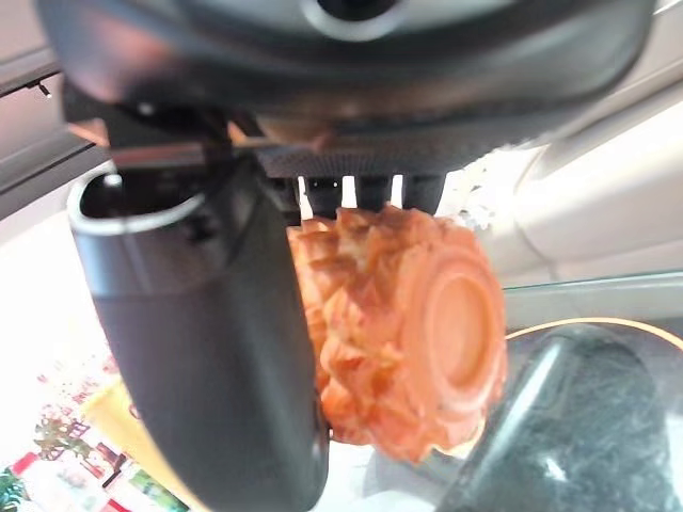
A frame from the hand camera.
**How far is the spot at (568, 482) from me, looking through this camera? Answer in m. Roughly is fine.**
0.17 m

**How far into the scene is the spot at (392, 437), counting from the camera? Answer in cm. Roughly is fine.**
8 cm

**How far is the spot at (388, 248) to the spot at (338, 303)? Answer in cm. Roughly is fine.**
2 cm

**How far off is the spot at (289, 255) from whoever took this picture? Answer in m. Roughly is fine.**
0.06 m

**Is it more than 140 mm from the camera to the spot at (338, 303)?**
No

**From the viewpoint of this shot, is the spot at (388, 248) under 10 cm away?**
Yes

